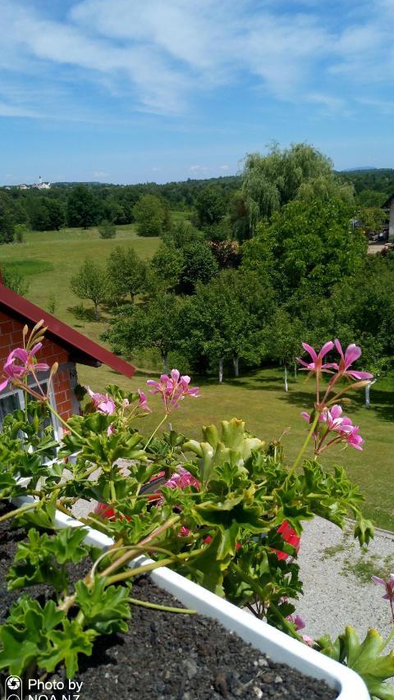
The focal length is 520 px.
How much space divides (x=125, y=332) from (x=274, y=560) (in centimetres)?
2432

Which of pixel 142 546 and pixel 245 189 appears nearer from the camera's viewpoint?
pixel 142 546

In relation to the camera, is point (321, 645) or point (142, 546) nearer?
point (142, 546)

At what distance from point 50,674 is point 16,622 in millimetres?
302

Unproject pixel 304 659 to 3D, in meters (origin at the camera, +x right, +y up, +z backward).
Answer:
(0.27, -0.78, -1.31)

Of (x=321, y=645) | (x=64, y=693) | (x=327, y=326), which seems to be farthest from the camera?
(x=327, y=326)

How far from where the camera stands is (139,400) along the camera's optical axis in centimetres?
243

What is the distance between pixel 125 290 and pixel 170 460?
36.9 metres

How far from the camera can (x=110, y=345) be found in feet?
99.0

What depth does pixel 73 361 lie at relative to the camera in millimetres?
6886

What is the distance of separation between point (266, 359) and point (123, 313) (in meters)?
10.5

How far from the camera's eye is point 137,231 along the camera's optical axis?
75.0 meters

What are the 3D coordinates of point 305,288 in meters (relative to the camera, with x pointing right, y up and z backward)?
(5.92, 3.36, -28.55)

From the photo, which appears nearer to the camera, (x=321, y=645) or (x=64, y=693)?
(x=64, y=693)

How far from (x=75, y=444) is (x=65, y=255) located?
173 feet

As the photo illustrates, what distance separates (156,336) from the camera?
2467cm

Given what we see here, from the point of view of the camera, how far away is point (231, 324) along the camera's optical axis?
23.0 metres

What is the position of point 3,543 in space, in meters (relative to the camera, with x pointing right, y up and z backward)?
(-0.74, -0.74, -2.00)

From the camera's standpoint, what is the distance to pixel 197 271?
41076 millimetres

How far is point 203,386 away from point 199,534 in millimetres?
22189

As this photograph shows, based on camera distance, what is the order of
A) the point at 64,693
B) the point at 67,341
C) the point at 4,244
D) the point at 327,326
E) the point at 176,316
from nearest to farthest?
the point at 64,693 < the point at 67,341 < the point at 327,326 < the point at 176,316 < the point at 4,244

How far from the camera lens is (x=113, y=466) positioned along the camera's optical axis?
1849 millimetres

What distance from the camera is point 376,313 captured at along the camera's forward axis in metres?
18.1
